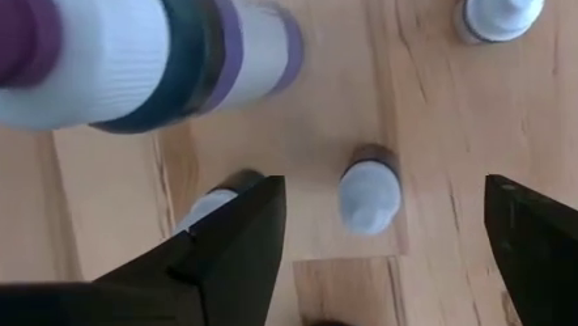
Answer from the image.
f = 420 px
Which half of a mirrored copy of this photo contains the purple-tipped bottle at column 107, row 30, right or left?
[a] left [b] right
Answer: b
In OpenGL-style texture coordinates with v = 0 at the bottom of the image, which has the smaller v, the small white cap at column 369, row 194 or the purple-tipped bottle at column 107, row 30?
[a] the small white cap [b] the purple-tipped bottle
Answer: a
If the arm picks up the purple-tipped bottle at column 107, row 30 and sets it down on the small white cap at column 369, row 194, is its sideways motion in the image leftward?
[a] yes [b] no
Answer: b
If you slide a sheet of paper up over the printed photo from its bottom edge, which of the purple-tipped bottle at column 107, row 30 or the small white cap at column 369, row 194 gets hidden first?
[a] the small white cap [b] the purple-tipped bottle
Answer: a
